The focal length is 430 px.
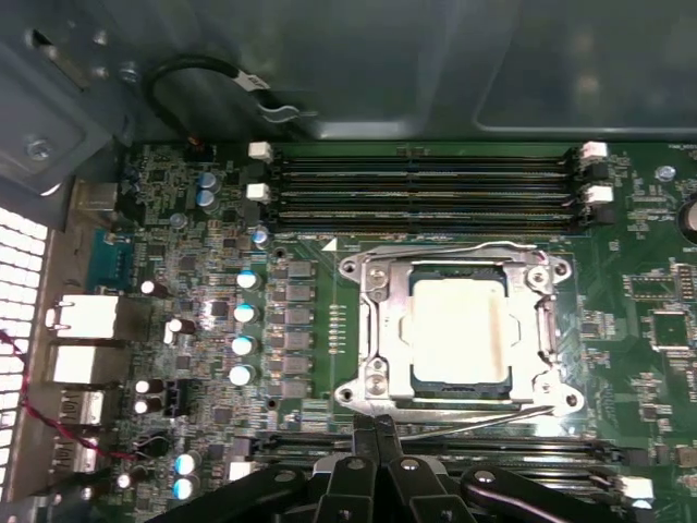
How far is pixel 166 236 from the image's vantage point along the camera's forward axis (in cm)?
20.3

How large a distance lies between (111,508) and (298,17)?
204 mm

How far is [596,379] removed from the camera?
0.593ft

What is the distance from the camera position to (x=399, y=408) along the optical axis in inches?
7.10

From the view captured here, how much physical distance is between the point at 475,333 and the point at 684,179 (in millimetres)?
126

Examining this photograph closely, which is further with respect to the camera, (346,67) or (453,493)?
(346,67)

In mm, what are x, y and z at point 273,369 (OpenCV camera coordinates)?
(-32, 45, 186)

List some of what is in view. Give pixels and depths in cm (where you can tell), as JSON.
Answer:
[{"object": "thin wire locking lever", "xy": [447, 251]}, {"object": "cpu cover", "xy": [381, 328], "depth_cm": 18.4}, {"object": "green motherboard", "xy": [197, 283], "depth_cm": 19.7}]

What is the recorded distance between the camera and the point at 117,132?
0.542 ft

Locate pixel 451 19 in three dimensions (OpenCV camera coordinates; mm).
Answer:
(33, -79, 137)

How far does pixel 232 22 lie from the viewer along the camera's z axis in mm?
143

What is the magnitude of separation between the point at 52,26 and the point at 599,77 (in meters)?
0.188

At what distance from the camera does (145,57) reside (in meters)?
0.155

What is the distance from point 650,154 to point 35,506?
11.67 inches

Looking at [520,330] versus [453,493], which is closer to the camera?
[453,493]

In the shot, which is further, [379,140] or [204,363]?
[379,140]

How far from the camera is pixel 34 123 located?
13.4 centimetres

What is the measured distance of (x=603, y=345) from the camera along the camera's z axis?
18.4 centimetres
